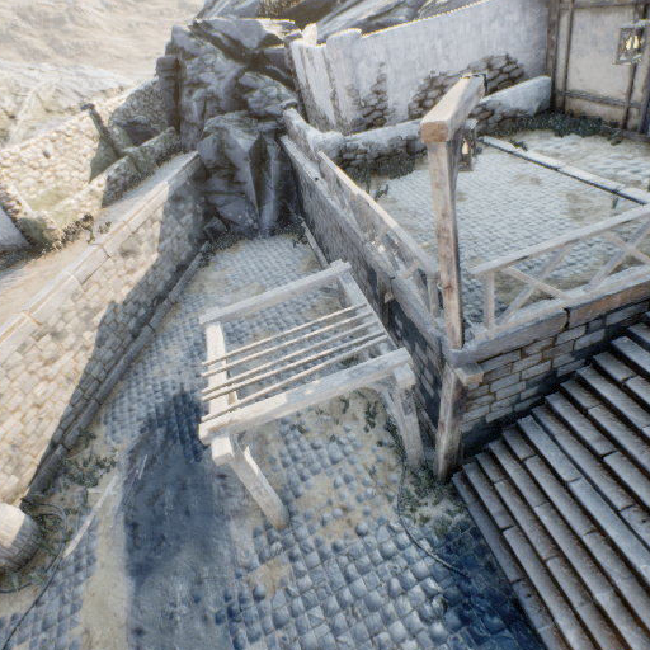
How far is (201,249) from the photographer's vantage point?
55.9 feet

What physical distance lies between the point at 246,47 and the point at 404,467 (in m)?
17.6

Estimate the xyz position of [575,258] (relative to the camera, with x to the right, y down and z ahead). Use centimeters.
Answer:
(381, -103, 634)

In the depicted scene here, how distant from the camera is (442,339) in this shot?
5750 millimetres

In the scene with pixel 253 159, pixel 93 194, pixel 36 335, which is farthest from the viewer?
pixel 253 159

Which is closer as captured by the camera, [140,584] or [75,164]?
[140,584]

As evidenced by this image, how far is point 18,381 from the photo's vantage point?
9.43 metres

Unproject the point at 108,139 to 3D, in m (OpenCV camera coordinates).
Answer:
(-9.27, -7.98, 16.54)

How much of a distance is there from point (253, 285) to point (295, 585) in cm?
966

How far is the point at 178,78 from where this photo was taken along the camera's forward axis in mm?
18239

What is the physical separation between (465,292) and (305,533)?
16.8ft

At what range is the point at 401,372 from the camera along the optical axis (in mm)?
5865

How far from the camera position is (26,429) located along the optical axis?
377 inches

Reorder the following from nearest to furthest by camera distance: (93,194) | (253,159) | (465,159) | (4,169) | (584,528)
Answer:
(465,159) → (584,528) → (4,169) → (93,194) → (253,159)

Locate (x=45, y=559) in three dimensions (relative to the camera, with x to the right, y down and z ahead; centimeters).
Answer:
(-583, 485, 847)

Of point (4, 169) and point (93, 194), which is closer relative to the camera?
point (4, 169)

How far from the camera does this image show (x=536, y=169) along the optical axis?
28.6ft

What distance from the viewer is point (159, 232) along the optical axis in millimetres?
14555

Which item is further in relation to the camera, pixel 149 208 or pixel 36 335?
pixel 149 208

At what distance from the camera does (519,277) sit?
16.4 feet

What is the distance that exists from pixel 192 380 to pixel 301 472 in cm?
465

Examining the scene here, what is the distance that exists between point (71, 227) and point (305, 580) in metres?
13.2

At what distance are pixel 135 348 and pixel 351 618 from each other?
392 inches
